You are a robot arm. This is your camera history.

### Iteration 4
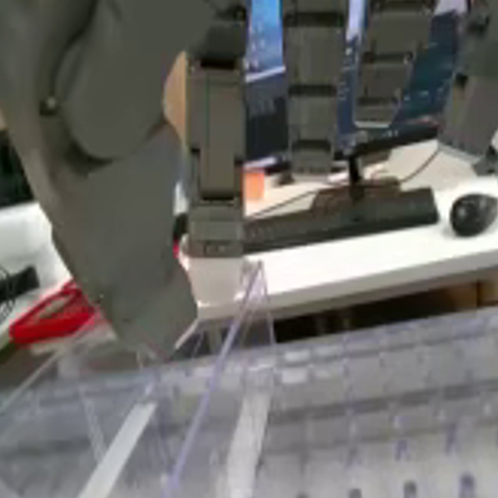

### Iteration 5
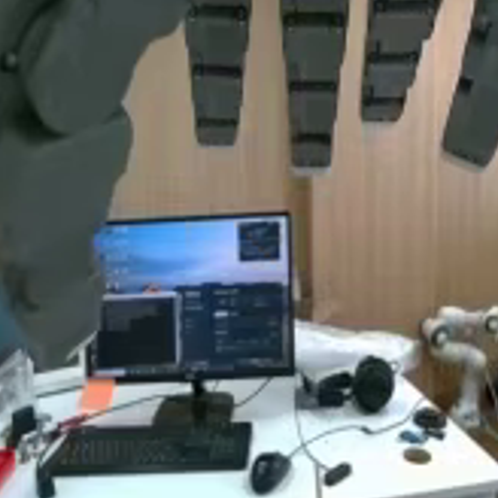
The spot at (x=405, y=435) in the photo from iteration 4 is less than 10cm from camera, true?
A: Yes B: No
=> B
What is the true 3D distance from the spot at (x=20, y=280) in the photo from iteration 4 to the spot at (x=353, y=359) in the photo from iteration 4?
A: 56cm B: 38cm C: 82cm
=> C
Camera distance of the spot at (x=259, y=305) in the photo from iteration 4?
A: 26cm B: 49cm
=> A
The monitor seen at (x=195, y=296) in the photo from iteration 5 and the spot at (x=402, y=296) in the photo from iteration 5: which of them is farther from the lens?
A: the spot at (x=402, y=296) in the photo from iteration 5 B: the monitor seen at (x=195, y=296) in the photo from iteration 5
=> A
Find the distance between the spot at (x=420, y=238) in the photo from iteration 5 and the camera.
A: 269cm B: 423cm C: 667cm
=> A
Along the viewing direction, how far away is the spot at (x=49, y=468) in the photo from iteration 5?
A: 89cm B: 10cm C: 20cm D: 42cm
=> A
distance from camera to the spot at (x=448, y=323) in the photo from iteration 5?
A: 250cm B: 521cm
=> A
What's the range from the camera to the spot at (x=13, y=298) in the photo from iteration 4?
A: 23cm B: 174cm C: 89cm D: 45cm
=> C
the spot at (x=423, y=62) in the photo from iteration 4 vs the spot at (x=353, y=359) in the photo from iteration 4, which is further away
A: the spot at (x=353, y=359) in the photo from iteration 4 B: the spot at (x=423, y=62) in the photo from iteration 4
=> B
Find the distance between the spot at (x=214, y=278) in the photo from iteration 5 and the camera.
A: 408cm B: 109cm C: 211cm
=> B
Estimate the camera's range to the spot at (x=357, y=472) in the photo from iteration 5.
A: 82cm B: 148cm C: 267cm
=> A
